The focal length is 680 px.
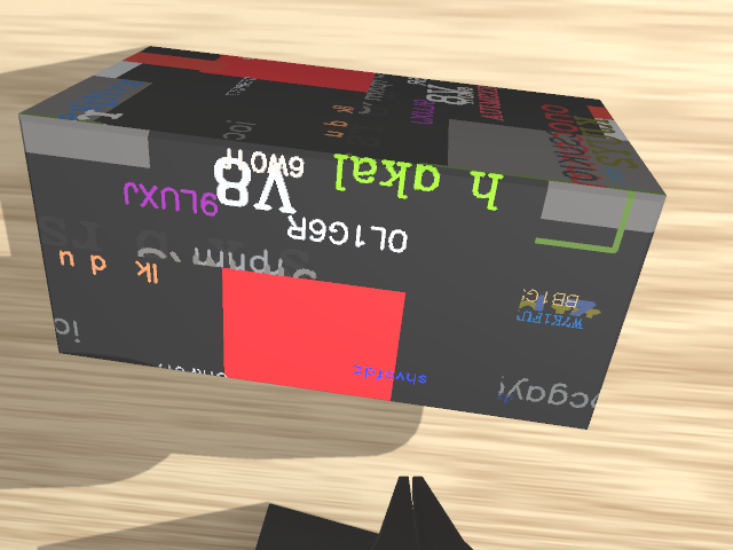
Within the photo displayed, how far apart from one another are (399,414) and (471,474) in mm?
29

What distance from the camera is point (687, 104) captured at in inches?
5.37

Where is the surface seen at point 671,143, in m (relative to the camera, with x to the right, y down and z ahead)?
(0.063, -0.027, 0.141)

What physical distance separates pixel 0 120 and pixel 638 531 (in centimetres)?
20.0

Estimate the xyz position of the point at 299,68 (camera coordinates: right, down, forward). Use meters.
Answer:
(-0.014, -0.042, 0.137)

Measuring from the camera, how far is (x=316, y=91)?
0.406ft

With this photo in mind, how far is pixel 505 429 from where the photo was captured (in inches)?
7.21

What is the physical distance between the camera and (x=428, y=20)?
5.28 inches

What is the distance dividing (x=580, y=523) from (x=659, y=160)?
11.1 centimetres

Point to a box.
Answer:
(341,230)

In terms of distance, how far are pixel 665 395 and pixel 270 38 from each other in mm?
129

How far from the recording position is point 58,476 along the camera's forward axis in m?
0.213

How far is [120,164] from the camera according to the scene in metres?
0.100

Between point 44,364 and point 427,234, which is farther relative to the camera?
point 44,364

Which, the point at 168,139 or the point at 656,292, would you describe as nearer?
the point at 168,139

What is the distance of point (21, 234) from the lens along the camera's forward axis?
170 mm

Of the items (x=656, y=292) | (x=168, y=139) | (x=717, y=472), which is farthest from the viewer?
(x=717, y=472)

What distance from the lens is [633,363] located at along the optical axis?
0.168m
